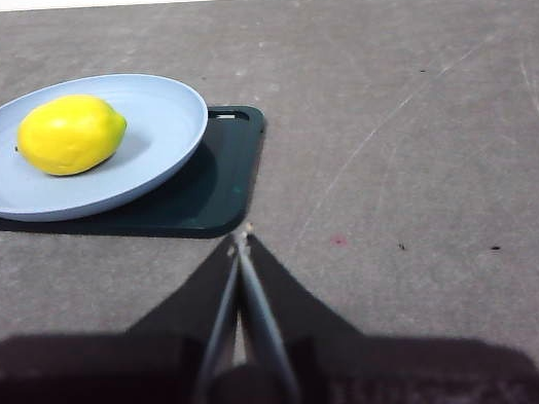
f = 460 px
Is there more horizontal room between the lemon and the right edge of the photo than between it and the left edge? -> yes
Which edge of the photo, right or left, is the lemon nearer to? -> left
